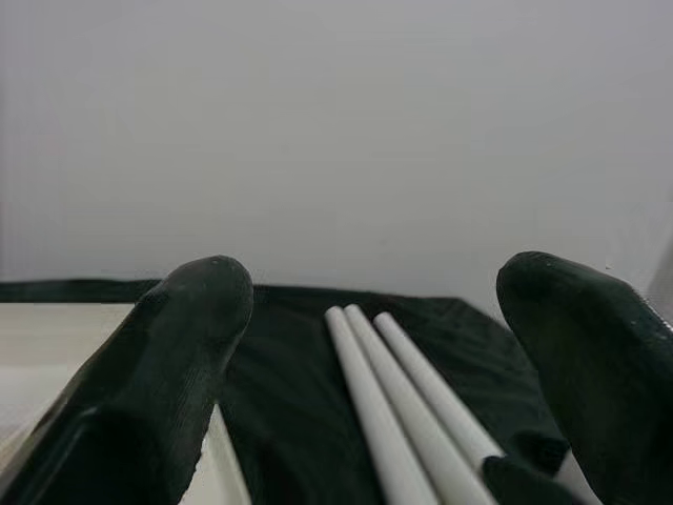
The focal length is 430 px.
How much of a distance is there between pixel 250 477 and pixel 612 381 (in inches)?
13.04

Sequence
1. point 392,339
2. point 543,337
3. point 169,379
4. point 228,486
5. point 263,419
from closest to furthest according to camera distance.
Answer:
point 169,379, point 543,337, point 228,486, point 263,419, point 392,339

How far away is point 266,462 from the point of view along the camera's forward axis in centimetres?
35.3

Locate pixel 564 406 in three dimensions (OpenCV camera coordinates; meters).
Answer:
(0.038, 0.027, 0.075)

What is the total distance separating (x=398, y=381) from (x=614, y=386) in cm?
43.3

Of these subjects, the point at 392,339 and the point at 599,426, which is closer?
the point at 599,426

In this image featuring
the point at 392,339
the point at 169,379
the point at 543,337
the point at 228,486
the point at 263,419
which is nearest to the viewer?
the point at 169,379

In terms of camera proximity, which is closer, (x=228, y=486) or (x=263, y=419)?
(x=228, y=486)

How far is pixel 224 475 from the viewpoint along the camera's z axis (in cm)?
31.6

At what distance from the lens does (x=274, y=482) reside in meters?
0.336

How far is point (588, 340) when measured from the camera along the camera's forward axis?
0.072 meters

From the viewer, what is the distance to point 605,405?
0.067 metres

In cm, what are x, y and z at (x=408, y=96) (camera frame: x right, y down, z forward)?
(9.4, -22.7, 63.0)

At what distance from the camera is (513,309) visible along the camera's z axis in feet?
0.311

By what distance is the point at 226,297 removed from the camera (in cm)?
8.4

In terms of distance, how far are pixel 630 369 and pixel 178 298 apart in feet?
0.235

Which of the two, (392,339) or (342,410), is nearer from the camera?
(342,410)

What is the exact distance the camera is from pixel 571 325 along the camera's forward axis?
77 mm

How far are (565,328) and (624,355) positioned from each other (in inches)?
0.51

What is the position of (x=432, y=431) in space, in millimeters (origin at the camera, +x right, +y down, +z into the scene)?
(86, 176, 420)

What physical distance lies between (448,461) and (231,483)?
19.0 cm

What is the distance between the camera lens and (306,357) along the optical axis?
519 mm

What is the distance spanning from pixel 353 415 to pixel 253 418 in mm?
104
